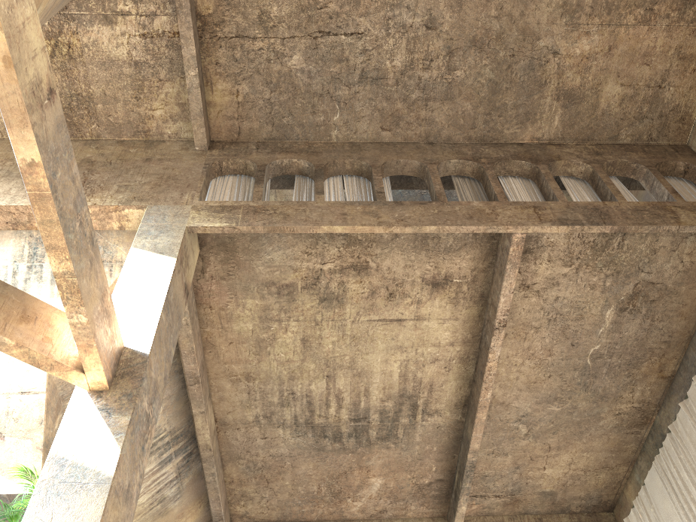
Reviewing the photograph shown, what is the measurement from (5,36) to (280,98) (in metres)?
6.50

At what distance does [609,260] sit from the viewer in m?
10.1

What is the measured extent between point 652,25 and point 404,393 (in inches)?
273

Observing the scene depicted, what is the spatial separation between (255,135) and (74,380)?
601 cm

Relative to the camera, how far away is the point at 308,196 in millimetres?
10258

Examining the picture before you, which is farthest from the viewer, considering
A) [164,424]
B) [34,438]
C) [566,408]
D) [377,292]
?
[566,408]

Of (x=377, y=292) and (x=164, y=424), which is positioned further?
(x=164, y=424)

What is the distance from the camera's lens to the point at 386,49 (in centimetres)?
1050

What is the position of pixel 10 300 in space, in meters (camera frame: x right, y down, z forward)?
(-3.10, 0.37, 6.15)

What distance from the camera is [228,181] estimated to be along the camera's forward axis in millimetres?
10628

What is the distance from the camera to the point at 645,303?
34.5 ft

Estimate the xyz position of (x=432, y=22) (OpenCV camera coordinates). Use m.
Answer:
(1.25, -3.49, 10.32)

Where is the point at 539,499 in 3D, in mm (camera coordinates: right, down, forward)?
(3986, 4932, 13187)

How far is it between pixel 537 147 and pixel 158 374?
290 inches

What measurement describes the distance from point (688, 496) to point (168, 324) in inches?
346

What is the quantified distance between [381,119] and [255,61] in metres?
2.14

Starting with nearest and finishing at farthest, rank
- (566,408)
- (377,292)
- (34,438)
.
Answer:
(34,438), (377,292), (566,408)

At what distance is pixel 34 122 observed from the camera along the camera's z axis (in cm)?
490

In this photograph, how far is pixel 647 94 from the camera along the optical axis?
11.0 m

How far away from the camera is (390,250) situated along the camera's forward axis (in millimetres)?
9807

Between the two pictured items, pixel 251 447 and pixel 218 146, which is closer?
pixel 218 146

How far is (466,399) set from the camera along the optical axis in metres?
11.5
